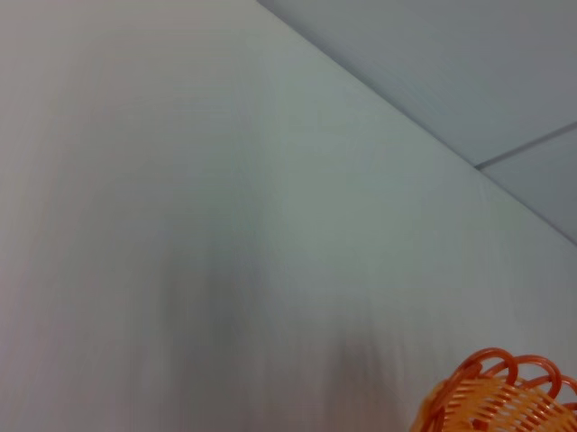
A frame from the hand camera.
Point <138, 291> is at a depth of 8 in.
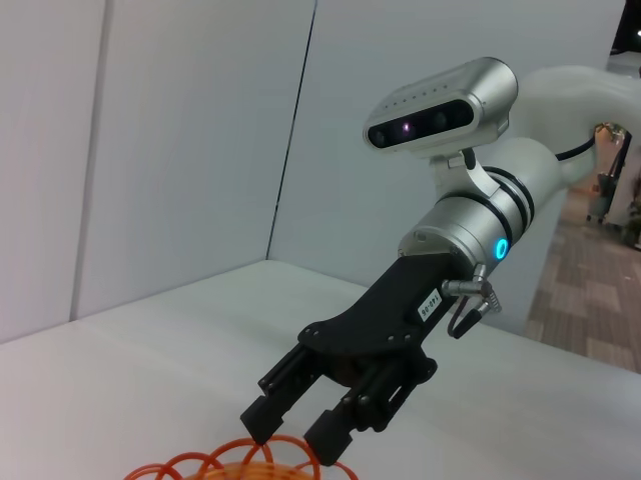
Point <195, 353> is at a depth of 22 in.
